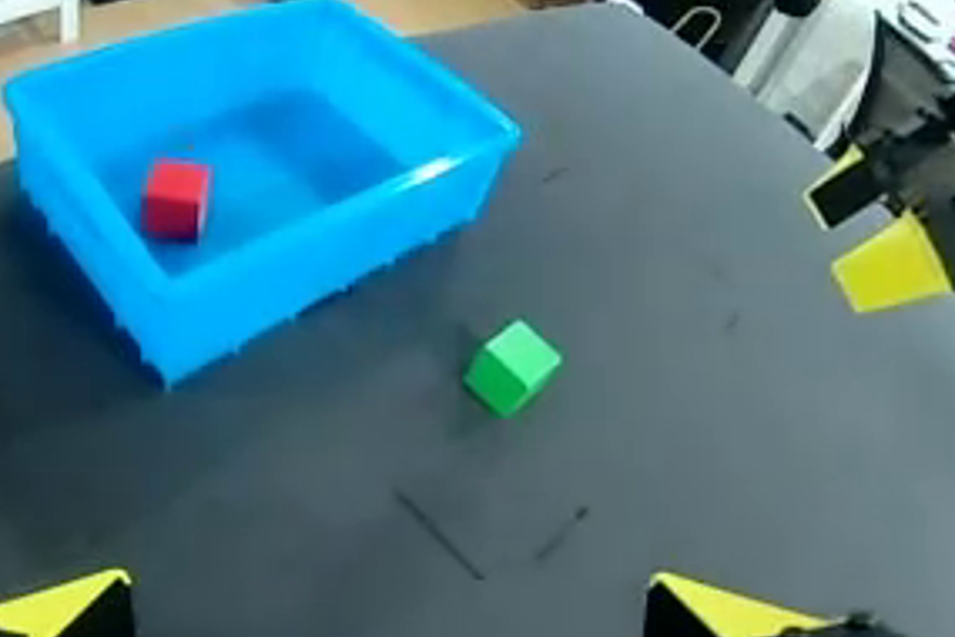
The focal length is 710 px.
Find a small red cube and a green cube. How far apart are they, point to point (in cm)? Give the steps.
Small red cube: pixel (172, 209), depth ≈ 33.4 cm
Green cube: pixel (514, 363), depth ≈ 32.3 cm
Offset in the image plane ≈ 18.1 cm
Depth offset = 33.4 - 32.3 = 1.1 cm
Total distance = √(offset in the image plane² + depth offset²) = √(18.1² + 1.1²) = 18.1 cm
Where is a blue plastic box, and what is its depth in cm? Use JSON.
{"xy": [350, 152], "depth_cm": 43.1}
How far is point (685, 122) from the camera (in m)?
0.607
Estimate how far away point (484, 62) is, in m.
0.566
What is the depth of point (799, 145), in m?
0.671
